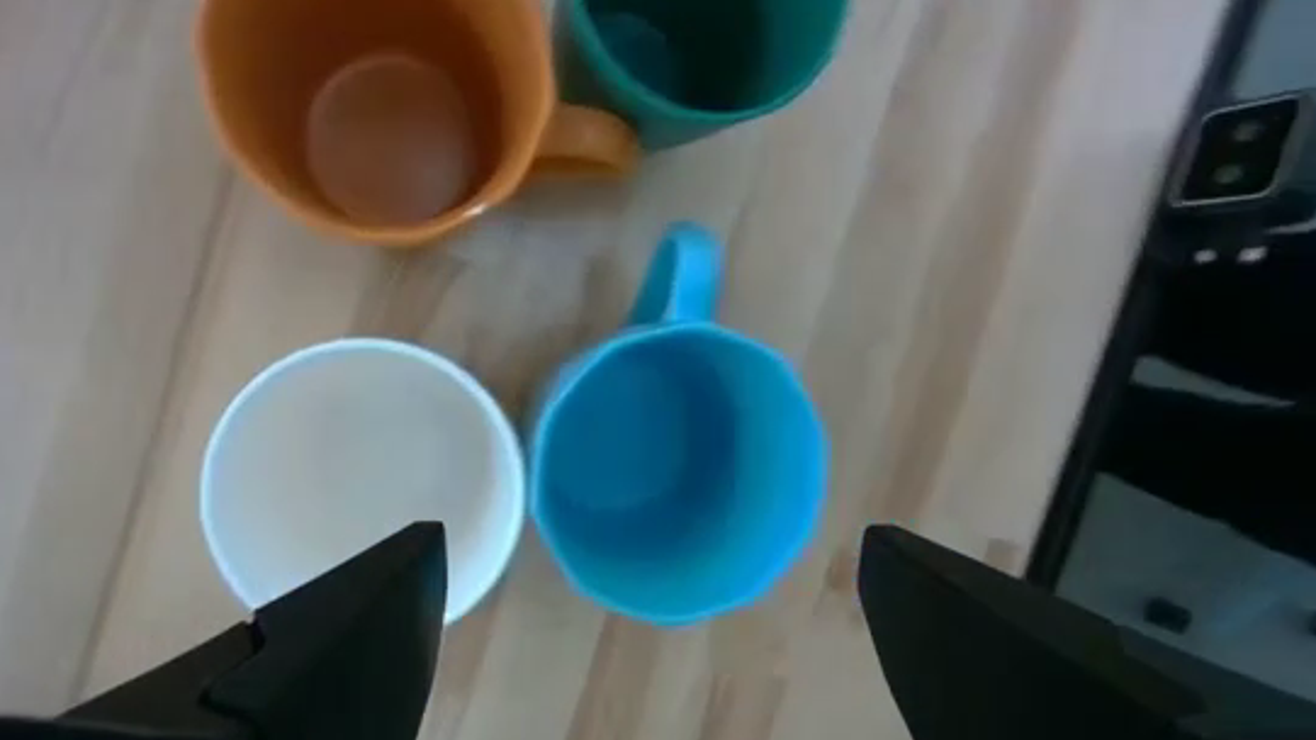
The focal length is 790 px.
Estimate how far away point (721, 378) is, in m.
0.264
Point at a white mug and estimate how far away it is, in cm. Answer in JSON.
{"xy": [366, 446], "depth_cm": 29.8}
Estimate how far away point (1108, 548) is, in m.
0.372
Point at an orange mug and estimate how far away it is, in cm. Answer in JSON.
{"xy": [392, 118], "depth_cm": 28.3}
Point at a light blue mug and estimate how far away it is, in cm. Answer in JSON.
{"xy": [679, 444], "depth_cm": 31.8}
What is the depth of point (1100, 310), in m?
0.357
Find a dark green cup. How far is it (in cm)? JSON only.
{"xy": [694, 49], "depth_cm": 29.5}
